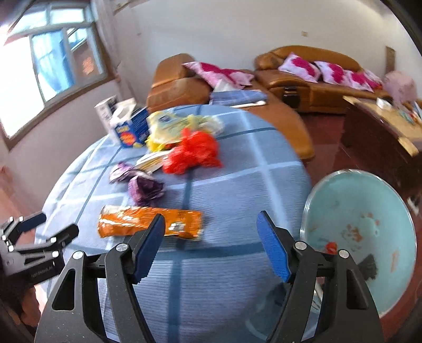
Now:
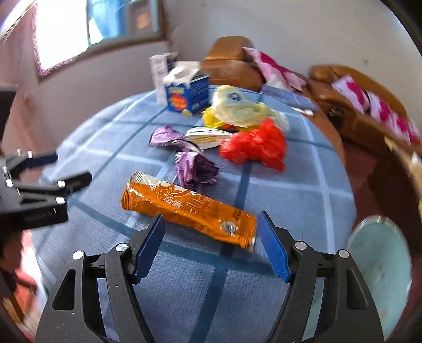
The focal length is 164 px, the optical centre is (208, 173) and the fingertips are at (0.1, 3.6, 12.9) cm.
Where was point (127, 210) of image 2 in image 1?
[104, 237]
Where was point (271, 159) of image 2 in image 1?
[205, 160]
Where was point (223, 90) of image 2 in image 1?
[154, 117]
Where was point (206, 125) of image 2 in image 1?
[152, 151]
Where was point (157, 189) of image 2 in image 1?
[119, 214]
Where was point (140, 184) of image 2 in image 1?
[108, 214]
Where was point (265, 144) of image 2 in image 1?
[197, 149]
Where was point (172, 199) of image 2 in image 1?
[131, 218]
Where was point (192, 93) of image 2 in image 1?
[136, 127]
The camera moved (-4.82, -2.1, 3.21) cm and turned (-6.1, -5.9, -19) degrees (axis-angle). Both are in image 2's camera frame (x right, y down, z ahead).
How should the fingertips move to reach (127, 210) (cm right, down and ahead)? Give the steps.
Same point in image 1: (104, 237)
Lens distortion: too large to triangulate
Depth by eye ≈ 16.6 cm
Right of the camera ≈ -9.3 cm
Down from the camera ≈ 4.2 cm
Offset = (right, down, depth) − fingertips = (-9.3, 4.2, 16.6) − (0.1, 3.6, 12.9) = (-9.4, 0.6, 3.7) cm
If I closed now, would that point be between the fingertips? no
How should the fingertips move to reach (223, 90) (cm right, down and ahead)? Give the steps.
Same point in image 1: (154, 117)
Lens distortion: too large to triangulate
Depth by eye ≈ 21.8 cm
Right of the camera ≈ 2.2 cm
Down from the camera ≈ -12.2 cm
Offset = (right, down, depth) − fingertips = (2.2, -12.2, 21.8) − (0.1, 3.6, 12.9) = (2.1, -15.8, 8.9) cm
If I closed now, would that point be between the fingertips? no
